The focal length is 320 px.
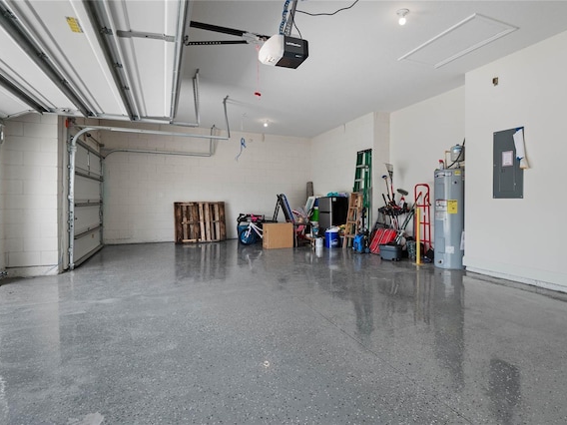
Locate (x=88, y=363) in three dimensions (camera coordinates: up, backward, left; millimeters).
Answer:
(-996, -2144, 1281)

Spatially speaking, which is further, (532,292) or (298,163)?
(298,163)

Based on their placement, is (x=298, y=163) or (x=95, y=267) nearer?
(x=95, y=267)

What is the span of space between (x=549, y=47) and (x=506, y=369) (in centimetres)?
389

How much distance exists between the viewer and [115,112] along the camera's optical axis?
4354 mm

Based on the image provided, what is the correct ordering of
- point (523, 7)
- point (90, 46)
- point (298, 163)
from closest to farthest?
point (90, 46) → point (523, 7) → point (298, 163)

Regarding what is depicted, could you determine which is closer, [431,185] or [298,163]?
[431,185]

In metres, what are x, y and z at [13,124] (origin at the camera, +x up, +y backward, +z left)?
(1.21, -4.49, 3.68)

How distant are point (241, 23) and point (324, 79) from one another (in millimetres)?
1960

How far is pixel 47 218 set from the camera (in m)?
4.71

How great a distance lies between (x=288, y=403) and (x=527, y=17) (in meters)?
4.33

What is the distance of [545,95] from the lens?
145 inches

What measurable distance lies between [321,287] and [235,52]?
129 inches

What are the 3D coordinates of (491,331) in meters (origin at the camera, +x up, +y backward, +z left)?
(-0.98, -2.51, -1.71)

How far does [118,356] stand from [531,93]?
17.1 ft

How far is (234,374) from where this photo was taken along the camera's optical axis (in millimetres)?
1950

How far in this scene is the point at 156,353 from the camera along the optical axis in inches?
89.0

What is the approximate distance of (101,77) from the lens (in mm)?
3129

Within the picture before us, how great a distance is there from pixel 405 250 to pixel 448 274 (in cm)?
149

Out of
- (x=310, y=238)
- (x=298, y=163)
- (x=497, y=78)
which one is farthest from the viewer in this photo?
(x=298, y=163)

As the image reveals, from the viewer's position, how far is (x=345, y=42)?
3.86m

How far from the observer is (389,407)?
5.24 ft

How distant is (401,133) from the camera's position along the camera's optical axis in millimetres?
6713
